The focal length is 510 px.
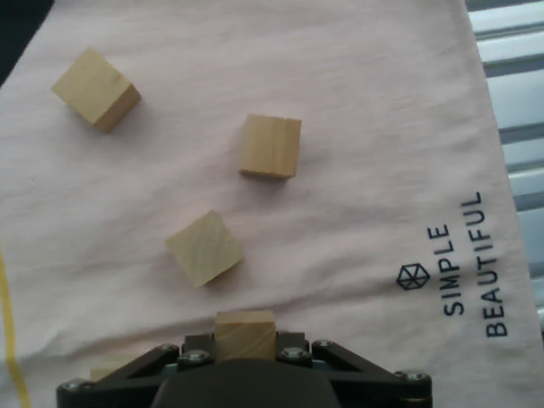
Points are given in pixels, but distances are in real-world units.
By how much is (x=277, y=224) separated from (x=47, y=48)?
16.6cm

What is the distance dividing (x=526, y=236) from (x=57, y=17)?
30.0 centimetres

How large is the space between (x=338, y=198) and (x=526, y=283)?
0.12 metres

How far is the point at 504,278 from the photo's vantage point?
0.30 metres

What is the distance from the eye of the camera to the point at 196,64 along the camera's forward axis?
0.965ft

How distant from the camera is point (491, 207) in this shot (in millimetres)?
298

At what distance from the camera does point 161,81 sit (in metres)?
0.29

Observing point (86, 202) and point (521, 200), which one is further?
point (521, 200)

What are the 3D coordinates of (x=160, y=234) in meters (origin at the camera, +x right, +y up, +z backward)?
(-0.064, -0.017, -0.290)

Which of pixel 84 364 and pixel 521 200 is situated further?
pixel 521 200

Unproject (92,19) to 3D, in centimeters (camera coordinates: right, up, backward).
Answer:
(-10.3, 10.6, -29.0)

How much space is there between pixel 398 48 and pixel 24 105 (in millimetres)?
217

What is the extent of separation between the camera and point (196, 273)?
26.3 cm

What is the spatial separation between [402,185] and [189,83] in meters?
0.14

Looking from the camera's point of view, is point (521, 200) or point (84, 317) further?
point (521, 200)

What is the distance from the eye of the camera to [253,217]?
294 millimetres

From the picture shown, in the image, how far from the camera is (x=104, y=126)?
0.28 metres

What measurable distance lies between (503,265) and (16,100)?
0.29 metres

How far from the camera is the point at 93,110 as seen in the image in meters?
0.26

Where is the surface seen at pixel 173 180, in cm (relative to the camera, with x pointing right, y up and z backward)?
(-5.6, 1.3, -29.1)

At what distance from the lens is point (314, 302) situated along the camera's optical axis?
0.29 m
